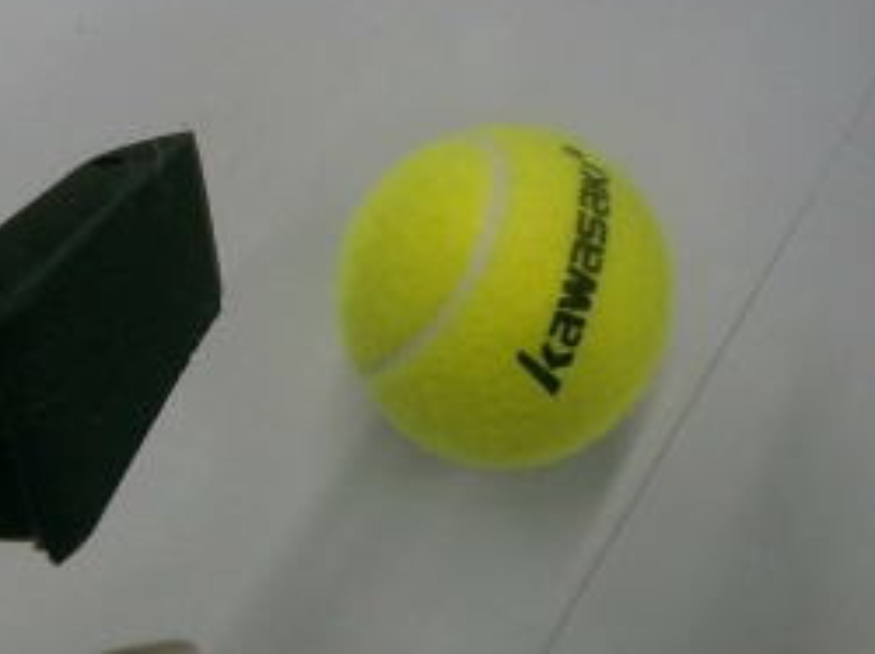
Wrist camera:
Query: open gripper how much for the tennis ball? (Unit: m) Digits only.
Result: 0.06
Query: Estimate how far from the lens the tennis ball is. (Unit: m) Digits only.
Result: 0.12
